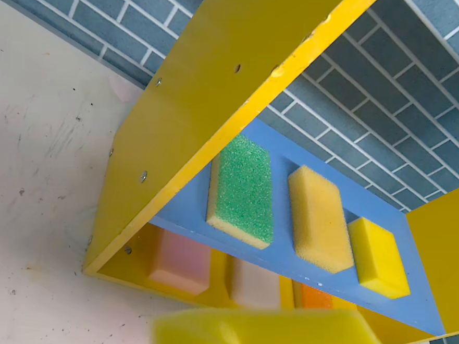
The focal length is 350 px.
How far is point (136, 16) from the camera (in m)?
0.53
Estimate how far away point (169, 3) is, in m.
0.51
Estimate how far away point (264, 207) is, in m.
0.36
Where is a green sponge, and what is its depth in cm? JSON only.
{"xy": [240, 205], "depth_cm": 34.1}
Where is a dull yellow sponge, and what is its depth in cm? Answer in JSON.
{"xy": [317, 207], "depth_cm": 40.9}
